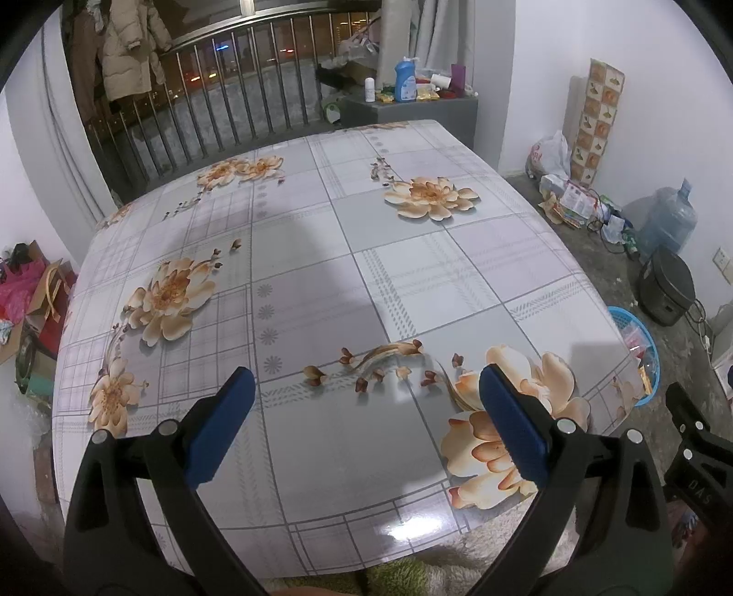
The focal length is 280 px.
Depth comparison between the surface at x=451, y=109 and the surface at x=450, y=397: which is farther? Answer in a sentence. Of the surface at x=451, y=109 and the surface at x=450, y=397, the one sitting further away is the surface at x=451, y=109.
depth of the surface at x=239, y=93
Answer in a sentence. The z-distance from the camera to the surface at x=239, y=93 is 66.5 in.
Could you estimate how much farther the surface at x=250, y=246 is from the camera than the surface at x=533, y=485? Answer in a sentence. Seen from the camera, the surface at x=250, y=246 lies further off than the surface at x=533, y=485 by about 6.1 in.
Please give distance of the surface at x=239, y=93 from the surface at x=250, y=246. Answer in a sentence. The direct distance between the surface at x=239, y=93 and the surface at x=250, y=246 works out to 90.5 in.
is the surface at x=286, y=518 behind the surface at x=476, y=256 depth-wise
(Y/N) N
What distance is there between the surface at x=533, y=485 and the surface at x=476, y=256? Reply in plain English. Straight-line distance, the surface at x=533, y=485 to the surface at x=476, y=256: 7.7 in.
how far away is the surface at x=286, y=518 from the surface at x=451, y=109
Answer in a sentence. The estimated distance from the surface at x=286, y=518 to the surface at x=451, y=109 is 52.0 in.
